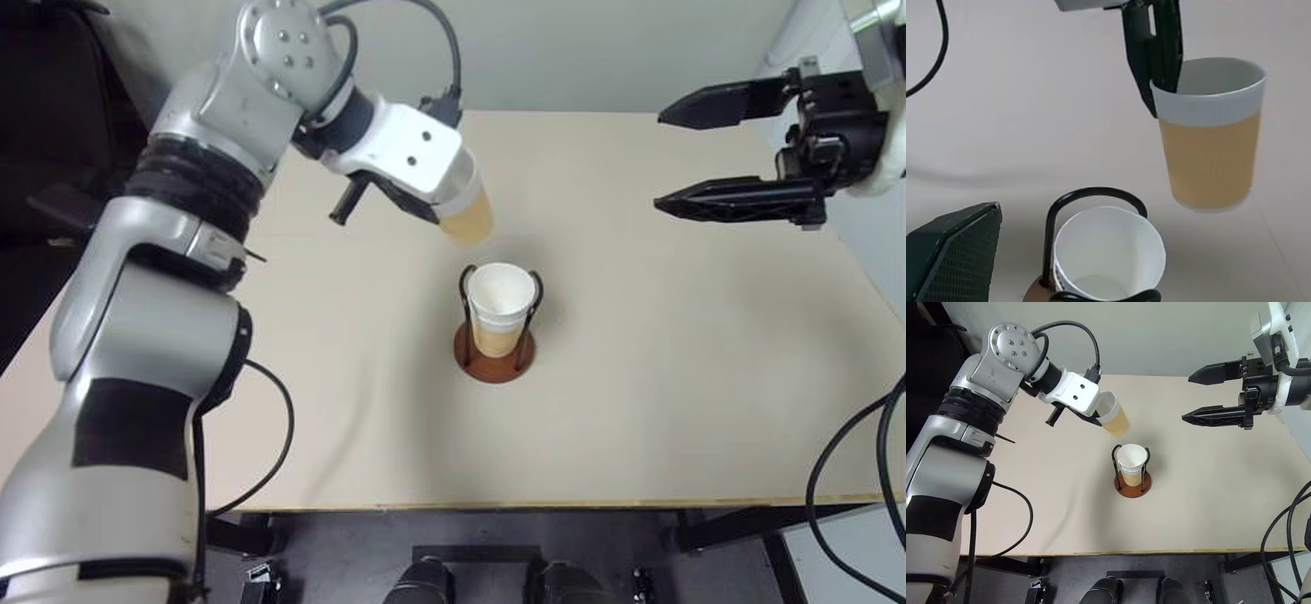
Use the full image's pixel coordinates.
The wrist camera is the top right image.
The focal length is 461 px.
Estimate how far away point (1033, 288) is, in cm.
37.6
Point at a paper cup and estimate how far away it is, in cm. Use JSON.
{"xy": [1210, 132], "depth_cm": 27.3}
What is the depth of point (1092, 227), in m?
0.316
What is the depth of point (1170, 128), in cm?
28.5
